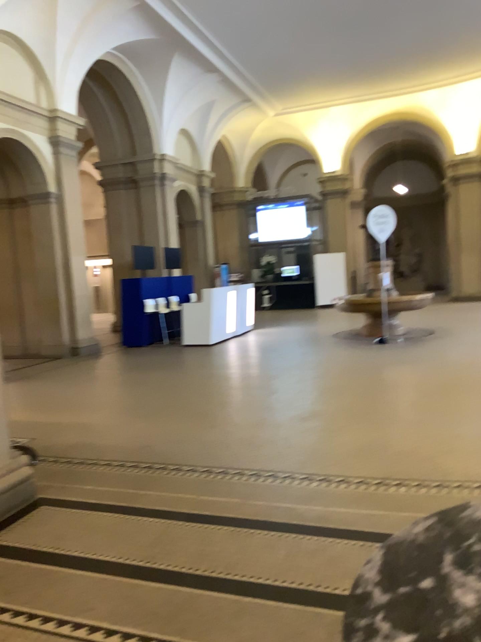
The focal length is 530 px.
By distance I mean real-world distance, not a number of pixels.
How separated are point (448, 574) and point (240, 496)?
9.86 ft

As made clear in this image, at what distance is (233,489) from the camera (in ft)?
11.6

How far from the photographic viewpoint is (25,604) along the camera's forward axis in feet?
7.79

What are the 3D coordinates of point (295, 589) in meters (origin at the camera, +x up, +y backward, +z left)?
(-1.23, -2.36, -0.25)

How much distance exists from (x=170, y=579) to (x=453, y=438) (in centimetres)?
258

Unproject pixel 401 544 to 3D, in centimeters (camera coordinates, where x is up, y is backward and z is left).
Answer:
(-27, -61, -19)

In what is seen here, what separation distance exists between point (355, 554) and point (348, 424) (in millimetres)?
2145

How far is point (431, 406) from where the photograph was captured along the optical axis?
4949mm

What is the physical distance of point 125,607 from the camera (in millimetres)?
2326

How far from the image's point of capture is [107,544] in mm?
2879

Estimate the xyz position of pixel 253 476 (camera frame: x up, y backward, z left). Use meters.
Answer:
(-1.14, -3.72, -0.10)

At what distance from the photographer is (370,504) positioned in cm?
314

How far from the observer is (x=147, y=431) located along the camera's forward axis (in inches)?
190

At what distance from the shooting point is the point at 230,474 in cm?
380

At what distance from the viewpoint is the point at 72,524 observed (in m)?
3.16
